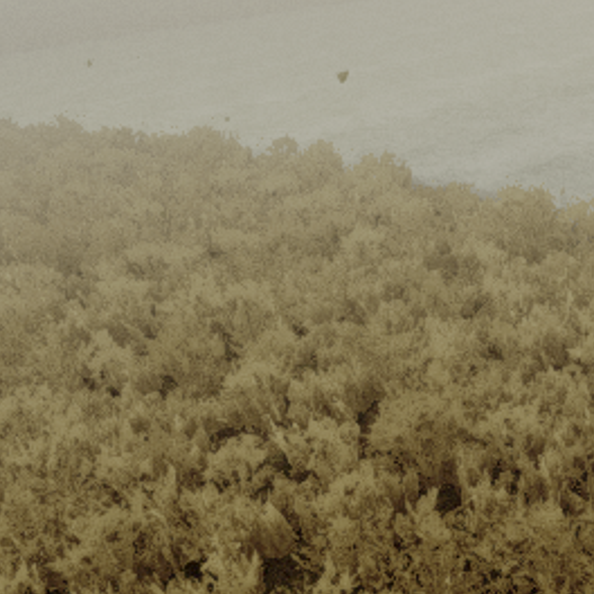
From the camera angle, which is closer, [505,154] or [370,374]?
[370,374]

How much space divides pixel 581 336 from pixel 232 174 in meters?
6.58

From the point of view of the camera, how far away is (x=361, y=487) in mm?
4329

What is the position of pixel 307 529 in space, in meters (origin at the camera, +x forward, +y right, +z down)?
(4.37, 0.09, 1.36)

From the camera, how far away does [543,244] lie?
281 inches

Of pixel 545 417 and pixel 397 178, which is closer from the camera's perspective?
pixel 545 417

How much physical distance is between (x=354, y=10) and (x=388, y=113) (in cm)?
3094

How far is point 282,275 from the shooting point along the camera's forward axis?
7.96 m

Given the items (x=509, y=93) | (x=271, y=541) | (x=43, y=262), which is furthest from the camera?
(x=509, y=93)

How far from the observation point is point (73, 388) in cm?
672

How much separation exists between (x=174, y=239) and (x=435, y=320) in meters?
4.33

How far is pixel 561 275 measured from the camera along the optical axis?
5775 mm

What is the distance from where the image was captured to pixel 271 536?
4.43 metres

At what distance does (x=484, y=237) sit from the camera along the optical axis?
7.47 meters

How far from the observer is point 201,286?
22.9 feet

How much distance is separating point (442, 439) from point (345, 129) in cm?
1164

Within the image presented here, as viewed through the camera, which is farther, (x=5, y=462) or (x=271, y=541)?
(x=5, y=462)

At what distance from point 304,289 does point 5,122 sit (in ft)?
48.1

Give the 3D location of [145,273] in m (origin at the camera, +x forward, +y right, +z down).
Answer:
(9.00, -1.72, -0.31)

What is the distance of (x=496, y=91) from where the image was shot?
16.2 m

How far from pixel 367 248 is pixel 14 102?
24770mm

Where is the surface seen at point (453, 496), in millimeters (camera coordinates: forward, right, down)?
(4600, 1032, 1279)

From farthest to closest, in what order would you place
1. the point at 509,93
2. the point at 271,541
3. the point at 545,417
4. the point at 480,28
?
the point at 480,28 → the point at 509,93 → the point at 545,417 → the point at 271,541
